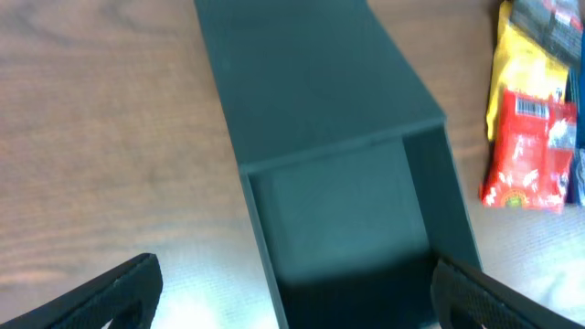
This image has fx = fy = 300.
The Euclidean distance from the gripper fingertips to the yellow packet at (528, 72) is 418 millimetres.
